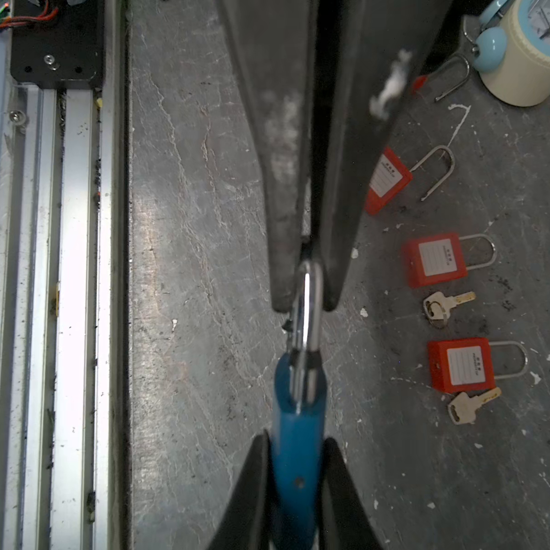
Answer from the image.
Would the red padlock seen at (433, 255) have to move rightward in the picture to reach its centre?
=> No
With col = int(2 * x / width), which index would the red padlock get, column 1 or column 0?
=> Column 1
